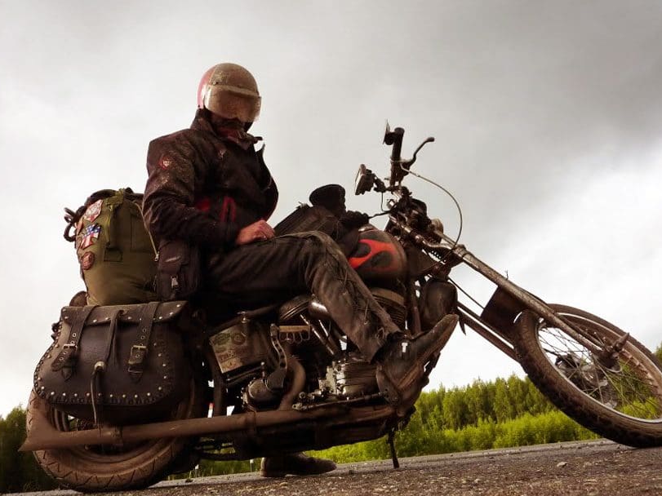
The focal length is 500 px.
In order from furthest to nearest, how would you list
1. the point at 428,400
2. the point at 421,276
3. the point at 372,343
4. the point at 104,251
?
1. the point at 428,400
2. the point at 421,276
3. the point at 104,251
4. the point at 372,343

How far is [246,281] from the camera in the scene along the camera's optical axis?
2.67 meters

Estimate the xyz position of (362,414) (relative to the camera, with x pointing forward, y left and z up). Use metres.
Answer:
(2.46, -0.16, -0.82)

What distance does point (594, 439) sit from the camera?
269 inches

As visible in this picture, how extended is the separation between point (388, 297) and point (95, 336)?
5.05 feet

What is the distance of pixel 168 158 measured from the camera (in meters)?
2.80

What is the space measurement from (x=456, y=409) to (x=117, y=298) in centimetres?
876

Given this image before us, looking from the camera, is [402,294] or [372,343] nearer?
[372,343]

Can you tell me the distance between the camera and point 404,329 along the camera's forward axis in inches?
111

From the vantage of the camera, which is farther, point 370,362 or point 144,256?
point 144,256

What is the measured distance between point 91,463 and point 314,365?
1.28 meters

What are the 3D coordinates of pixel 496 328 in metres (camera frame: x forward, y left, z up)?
(3.34, -1.10, -0.54)

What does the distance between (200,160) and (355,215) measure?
3.18 feet

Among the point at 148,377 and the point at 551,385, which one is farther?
the point at 551,385

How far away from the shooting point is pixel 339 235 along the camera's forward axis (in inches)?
114

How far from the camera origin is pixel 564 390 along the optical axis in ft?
9.48

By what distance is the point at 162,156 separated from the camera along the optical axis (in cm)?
281

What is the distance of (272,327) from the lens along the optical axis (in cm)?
262

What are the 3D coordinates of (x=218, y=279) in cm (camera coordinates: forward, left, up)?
(269, 60, -17)

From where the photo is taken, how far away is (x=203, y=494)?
6.70 ft

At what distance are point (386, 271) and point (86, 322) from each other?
5.30ft

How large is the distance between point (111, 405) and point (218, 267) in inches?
33.4

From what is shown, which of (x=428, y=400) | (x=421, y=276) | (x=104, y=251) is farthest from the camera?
(x=428, y=400)
